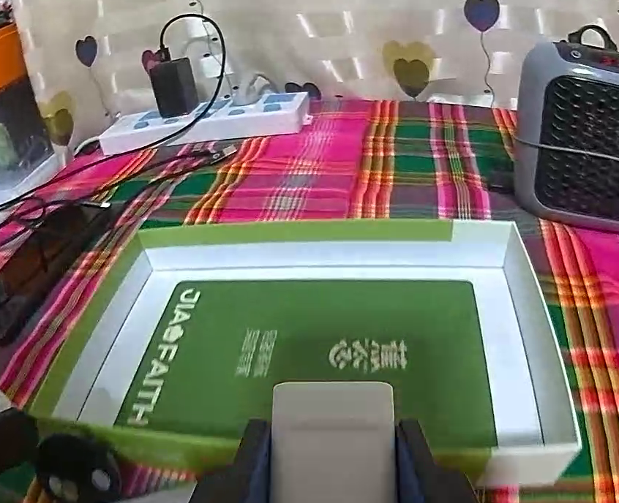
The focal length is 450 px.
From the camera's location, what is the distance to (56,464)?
0.16 metres

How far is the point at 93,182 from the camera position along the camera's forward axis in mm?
454

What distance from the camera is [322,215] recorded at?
331mm

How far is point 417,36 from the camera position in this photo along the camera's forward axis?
47.5cm

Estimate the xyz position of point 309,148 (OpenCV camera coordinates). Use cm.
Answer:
(0.0, -10.1, 43.5)

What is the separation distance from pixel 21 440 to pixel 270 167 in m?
0.33

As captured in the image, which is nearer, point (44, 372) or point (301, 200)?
point (44, 372)

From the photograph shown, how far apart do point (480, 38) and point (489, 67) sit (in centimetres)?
4.0

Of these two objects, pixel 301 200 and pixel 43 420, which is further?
pixel 301 200

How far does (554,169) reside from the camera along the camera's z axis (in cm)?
26.9

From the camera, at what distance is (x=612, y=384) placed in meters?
0.18

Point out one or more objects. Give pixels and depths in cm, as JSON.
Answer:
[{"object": "pale grey-white rectangular box", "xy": [334, 454], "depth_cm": 10.1}, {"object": "open tray box", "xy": [529, 297], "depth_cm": 21.2}, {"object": "grey heater", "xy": [598, 136], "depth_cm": 24.7}]

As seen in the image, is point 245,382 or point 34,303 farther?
point 34,303

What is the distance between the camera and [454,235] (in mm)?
253

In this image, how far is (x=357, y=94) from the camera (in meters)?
0.54

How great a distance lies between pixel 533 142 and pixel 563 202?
1.85 inches

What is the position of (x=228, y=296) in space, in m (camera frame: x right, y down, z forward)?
(-0.049, 0.027, 0.269)

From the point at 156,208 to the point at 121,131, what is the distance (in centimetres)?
20.0
